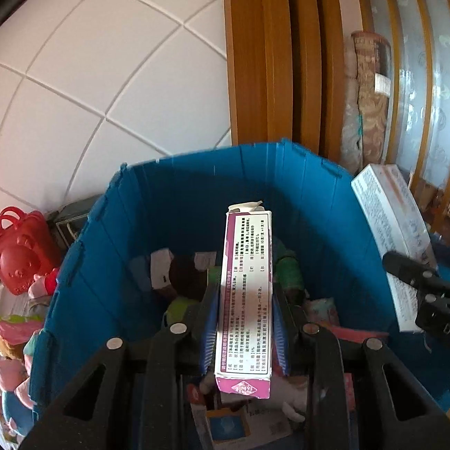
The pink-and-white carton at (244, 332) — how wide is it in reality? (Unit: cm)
2.7 cm, roughly.
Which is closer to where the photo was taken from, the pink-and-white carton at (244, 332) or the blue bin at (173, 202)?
The pink-and-white carton, I think.
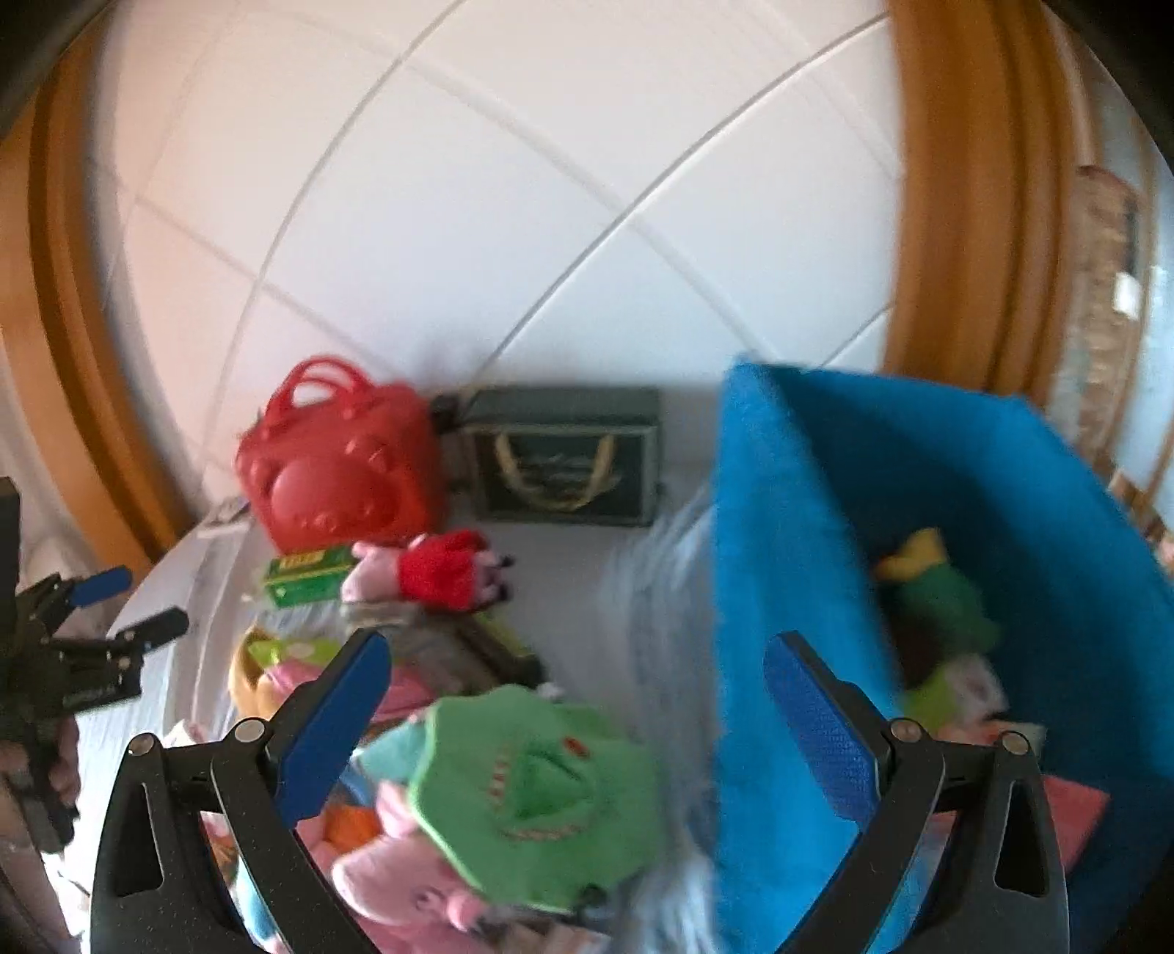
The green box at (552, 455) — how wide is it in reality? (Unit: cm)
26.4 cm, roughly.
